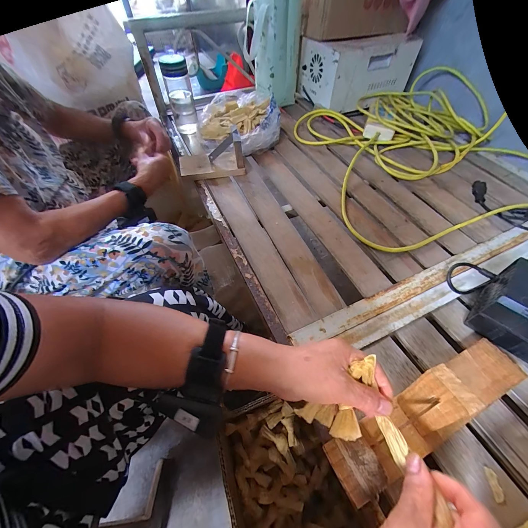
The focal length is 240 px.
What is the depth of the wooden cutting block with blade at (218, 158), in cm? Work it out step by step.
Endpoints: (179, 159), (242, 150)
Physical size ≈ 15.7 cm
Size in the image = √((242 - 179)² + (159 - 150)²) = 64 px
Distance = focal length × physical size / size in the image = 240 × 15.7 / 64 = 58.9 cm
